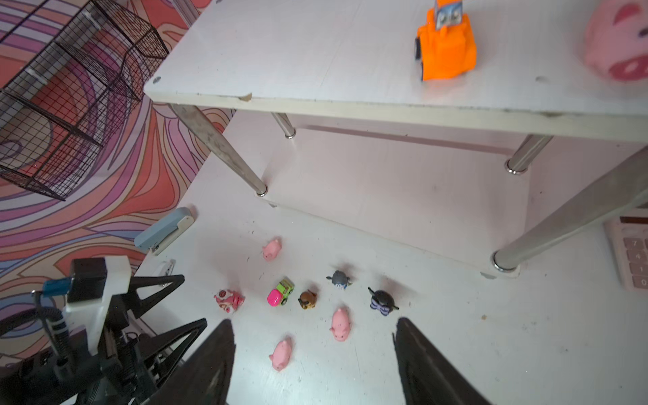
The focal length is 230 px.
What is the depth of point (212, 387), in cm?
7.7
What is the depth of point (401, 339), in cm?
8.9
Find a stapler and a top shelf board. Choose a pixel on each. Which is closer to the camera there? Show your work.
Stapler: at (163, 232), depth ≈ 61.7 cm
Top shelf board: at (298, 56), depth ≈ 22.5 cm
Comparison: 22.5 < 61.7
Closer: top shelf board
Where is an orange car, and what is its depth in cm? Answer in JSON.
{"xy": [446, 48], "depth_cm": 13.5}
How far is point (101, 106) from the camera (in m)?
0.532
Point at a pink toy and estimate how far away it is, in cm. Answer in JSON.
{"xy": [340, 326], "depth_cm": 40.8}
